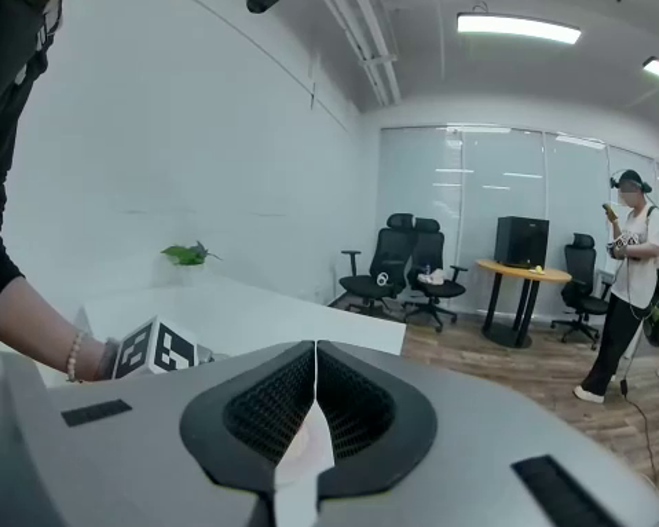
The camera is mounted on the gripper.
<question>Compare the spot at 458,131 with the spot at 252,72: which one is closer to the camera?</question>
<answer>The nearer one is the spot at 252,72.</answer>
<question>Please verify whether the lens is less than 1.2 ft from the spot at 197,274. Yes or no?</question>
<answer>no</answer>
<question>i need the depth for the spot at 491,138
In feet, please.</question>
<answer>Around 6.2 ft.</answer>
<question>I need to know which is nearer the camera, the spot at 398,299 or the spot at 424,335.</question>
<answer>Closer: the spot at 424,335</answer>
